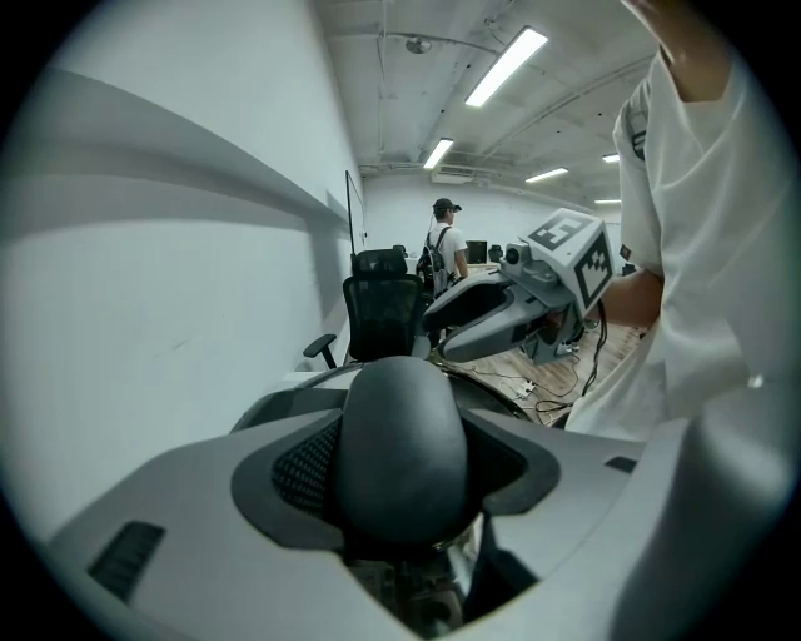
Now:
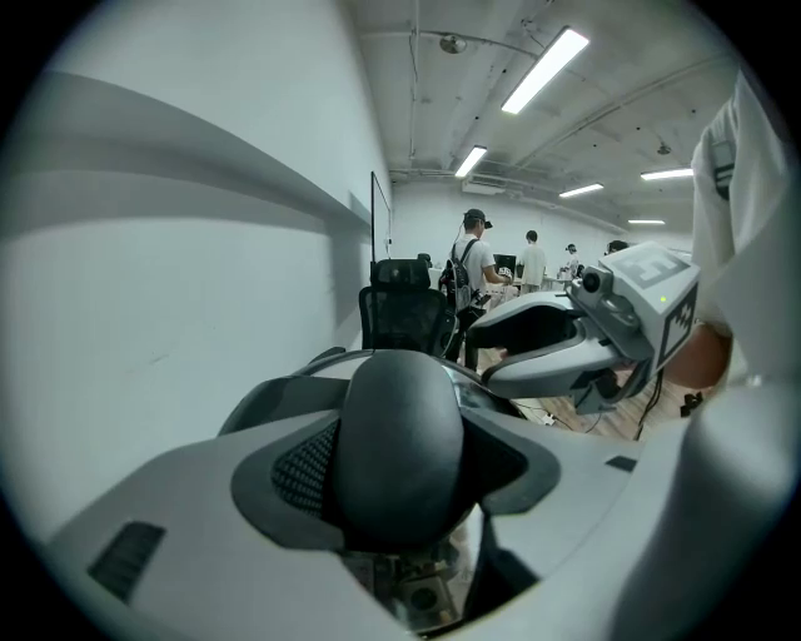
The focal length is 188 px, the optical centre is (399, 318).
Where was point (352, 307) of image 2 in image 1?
[337, 298]
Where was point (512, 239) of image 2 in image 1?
[483, 225]
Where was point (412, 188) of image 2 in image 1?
[382, 181]
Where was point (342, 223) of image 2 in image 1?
[321, 220]
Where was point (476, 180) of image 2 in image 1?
[444, 171]
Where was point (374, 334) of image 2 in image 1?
[360, 320]
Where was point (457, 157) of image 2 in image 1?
[425, 149]
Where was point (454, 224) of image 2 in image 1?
[426, 214]
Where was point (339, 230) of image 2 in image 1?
[319, 228]
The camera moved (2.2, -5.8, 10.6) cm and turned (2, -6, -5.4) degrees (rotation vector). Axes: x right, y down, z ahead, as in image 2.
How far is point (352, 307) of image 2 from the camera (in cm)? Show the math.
Same point in image 1: (337, 298)
Lens distortion: small
Without the rotation = (337, 298) rotated by (-2, 6, 5.4) degrees = (360, 300)
Parallax in x = 360 - 352 = 8 px, too small to triangulate
Estimated depth ~ 172.6 cm
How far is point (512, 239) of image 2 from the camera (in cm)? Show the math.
Same point in image 1: (483, 225)
Lens distortion: too large to triangulate
Estimated depth ~ 406.8 cm
